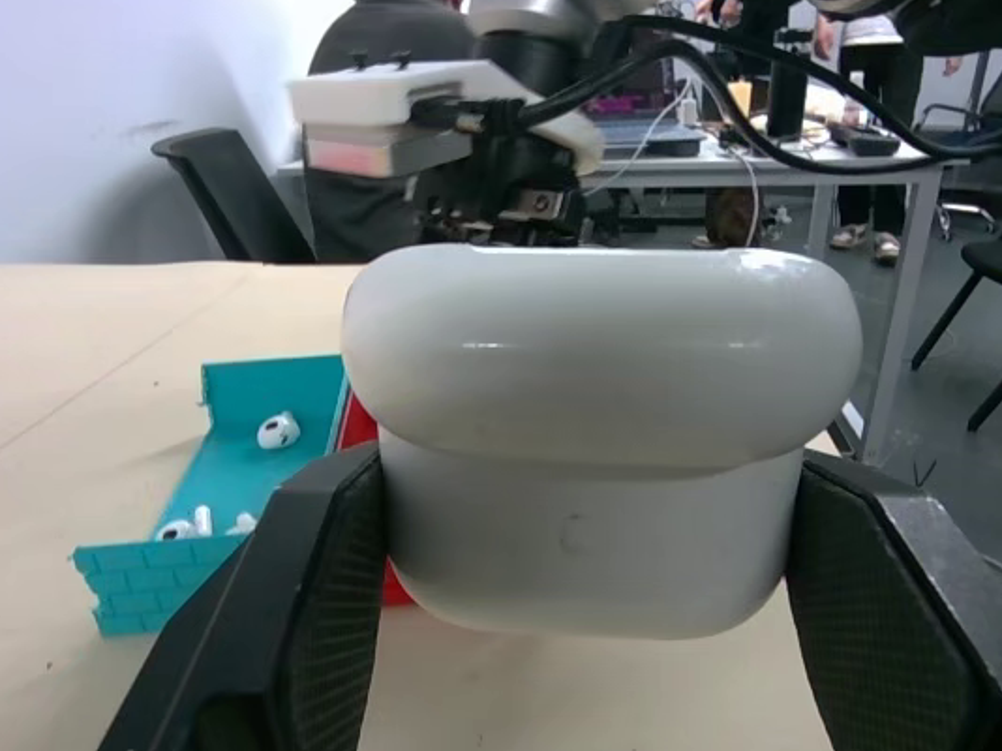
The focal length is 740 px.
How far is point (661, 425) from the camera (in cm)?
7.4
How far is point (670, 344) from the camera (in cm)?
7.2
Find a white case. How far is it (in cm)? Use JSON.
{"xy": [599, 440], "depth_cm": 7.6}
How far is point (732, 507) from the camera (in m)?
0.084
